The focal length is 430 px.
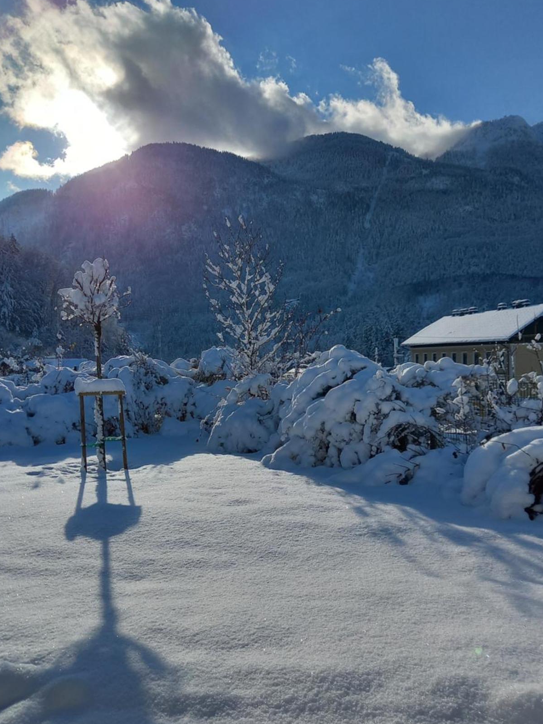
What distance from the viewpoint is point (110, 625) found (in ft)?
6.45

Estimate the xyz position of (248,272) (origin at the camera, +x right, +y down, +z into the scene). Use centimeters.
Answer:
(-58, -228, 1143)

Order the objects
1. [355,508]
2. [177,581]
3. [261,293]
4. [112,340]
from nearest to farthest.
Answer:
[177,581]
[355,508]
[261,293]
[112,340]

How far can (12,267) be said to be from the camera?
4224 centimetres

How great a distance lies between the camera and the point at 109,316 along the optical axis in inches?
274

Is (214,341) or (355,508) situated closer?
(355,508)

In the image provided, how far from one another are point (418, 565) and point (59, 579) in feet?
7.16

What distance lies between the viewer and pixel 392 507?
3.89 metres

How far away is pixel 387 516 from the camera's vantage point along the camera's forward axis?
358 centimetres

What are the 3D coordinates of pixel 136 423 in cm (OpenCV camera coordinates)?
(-305, 142, 979)

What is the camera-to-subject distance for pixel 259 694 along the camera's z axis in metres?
1.49

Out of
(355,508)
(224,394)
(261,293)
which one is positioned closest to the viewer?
(355,508)

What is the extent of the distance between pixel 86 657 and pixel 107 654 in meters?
0.08

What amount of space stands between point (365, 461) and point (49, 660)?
14.0 ft

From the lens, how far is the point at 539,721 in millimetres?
1356

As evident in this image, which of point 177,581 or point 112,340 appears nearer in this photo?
point 177,581

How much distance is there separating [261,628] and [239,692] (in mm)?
430

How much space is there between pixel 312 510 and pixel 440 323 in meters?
30.8

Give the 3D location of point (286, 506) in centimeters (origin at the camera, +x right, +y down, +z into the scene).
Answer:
(13, 130, 381)

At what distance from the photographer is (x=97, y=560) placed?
2.79m

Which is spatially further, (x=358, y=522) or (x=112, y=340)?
(x=112, y=340)

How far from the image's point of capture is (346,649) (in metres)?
1.74

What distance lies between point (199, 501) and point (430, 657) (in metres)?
2.69
